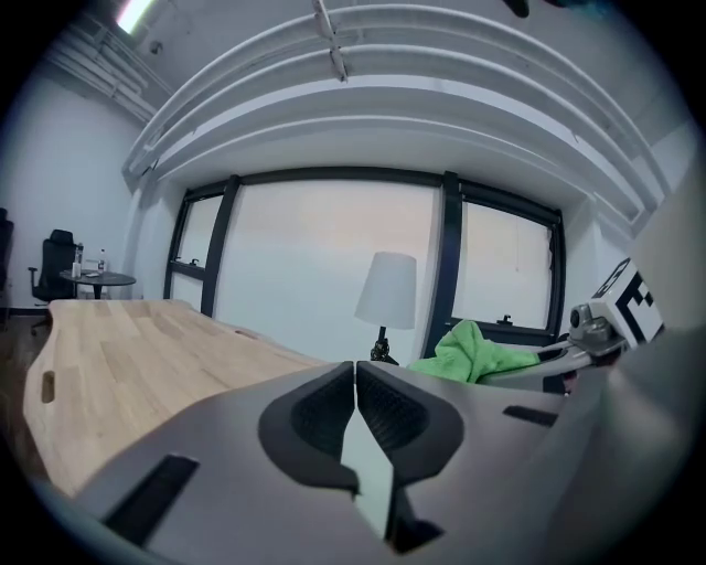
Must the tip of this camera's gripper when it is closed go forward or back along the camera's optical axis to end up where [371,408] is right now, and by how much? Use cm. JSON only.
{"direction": "back", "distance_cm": 2.5}

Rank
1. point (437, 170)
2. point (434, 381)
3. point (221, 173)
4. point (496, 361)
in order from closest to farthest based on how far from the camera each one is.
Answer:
1. point (434, 381)
2. point (496, 361)
3. point (437, 170)
4. point (221, 173)

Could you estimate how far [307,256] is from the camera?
1010 mm

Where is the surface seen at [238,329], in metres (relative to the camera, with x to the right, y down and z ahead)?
(-0.510, 0.213, 0.649)

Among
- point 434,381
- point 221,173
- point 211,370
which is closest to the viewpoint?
point 434,381

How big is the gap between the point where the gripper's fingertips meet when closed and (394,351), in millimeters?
867

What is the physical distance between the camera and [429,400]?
0.06 m

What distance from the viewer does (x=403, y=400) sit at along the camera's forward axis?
0.06m

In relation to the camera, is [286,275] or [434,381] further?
[286,275]

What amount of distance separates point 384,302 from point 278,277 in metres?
0.88

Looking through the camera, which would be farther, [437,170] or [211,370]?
[437,170]

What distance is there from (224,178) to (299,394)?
1.84 m

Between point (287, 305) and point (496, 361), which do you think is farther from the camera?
point (287, 305)

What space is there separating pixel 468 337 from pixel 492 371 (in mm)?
41

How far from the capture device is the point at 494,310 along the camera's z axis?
777 mm

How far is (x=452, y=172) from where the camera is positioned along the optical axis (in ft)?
2.60

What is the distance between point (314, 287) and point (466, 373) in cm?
92.3

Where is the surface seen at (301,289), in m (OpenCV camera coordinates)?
(-0.313, 0.047, 1.004)

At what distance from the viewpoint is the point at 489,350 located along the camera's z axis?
12.3 cm

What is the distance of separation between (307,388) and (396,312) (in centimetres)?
31.3

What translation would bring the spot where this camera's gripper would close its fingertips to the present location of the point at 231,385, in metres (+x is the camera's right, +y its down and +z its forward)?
(-0.296, 0.193, 0.196)

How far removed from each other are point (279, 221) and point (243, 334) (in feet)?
2.62

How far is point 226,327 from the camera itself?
2.056 feet

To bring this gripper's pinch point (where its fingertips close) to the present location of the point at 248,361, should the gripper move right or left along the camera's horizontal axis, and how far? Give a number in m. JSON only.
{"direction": "left", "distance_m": 0.326}

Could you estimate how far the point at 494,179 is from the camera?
2.317ft

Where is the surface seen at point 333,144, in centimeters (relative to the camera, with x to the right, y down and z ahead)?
(-10.3, -76.8, 76.5)

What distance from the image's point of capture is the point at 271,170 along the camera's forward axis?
105.4 cm
